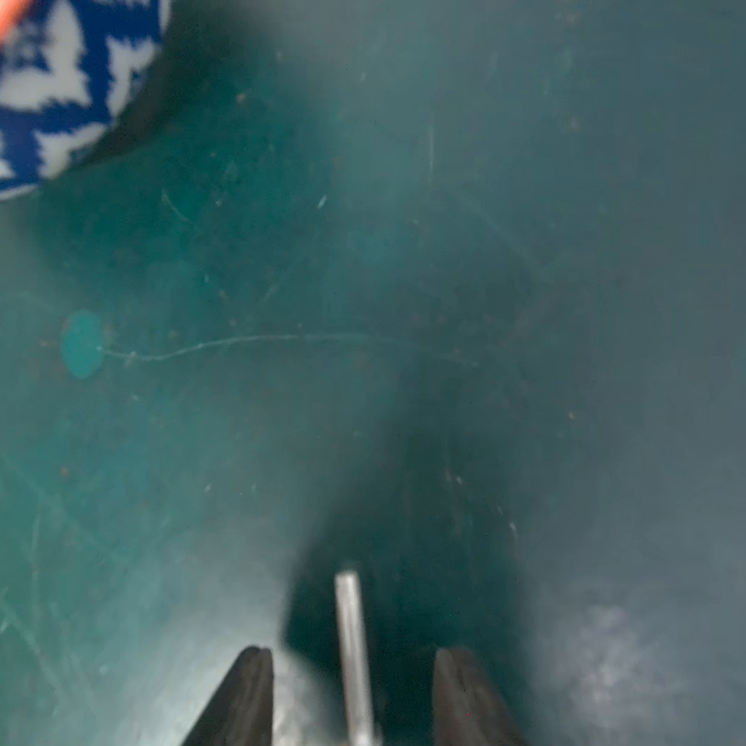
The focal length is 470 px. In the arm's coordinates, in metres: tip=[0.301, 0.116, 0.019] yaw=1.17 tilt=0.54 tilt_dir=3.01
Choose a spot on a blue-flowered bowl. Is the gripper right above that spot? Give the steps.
Blue-flowered bowl: pixel (28, 117)
Where the gripper would land: (347, 664)
Gap right in the image ~ -0.041 m
Gap up in the image ~ 0.089 m
Image right, in the arm's axes = (cos(yaw), sin(yaw)) = (cos(1.17), sin(1.17)) = (0.390, 0.921)
Image up, in the arm's axes = (-sin(yaw), cos(yaw)) = (-0.921, 0.390)
Move = gap right * image right + gap up * image up = -0.041 * (0.390, 0.921) + 0.089 * (-0.921, 0.390) = (-0.098, -0.003) m
Goal = tip + move = (0.301, 0.116) + (-0.098, -0.003) = (0.203, 0.113) m
Distance to move = sqrt((-0.098)**2 + (-0.003)**2) = 0.098 m
Lined up (within 0.02 m)? 0.098 >= 0.02, so no
